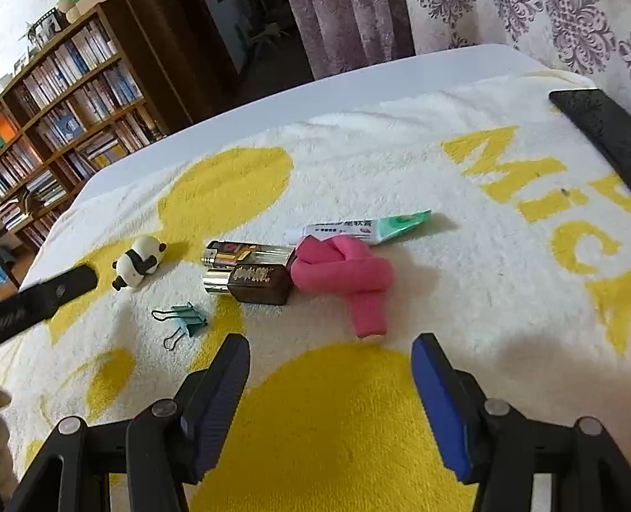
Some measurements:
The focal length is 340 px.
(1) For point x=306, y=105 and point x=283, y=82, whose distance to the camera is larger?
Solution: Point x=283, y=82.
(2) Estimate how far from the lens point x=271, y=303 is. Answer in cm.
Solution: ~20.8 centimetres.
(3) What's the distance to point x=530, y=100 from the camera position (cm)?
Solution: ~27.0 centimetres.
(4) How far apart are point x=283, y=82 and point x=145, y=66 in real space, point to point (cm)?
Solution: ~117.8 centimetres.
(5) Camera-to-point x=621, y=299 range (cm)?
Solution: ~13.0 centimetres.
